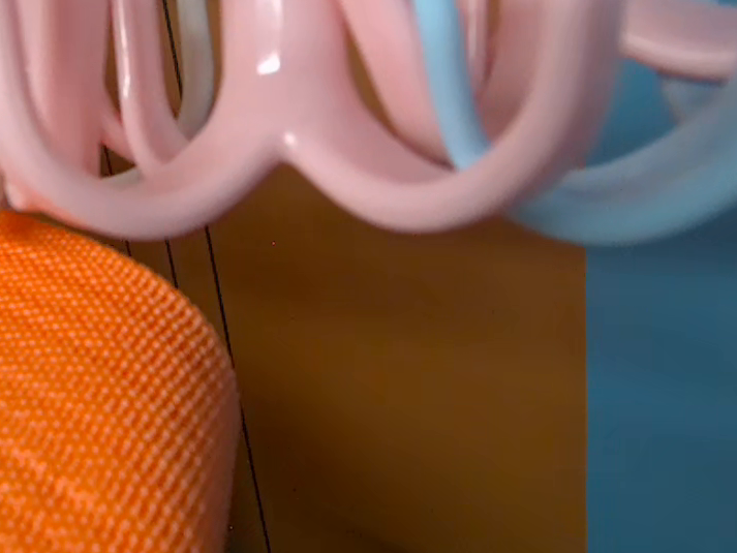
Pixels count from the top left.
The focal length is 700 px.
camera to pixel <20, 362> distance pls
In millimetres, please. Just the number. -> 75
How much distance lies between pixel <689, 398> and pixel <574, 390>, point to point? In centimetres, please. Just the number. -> 4.3
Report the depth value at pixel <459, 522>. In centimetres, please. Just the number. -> 42.1
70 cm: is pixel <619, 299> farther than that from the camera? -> no
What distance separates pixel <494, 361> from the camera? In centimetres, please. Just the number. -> 36.1
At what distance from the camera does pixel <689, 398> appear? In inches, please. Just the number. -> 13.0
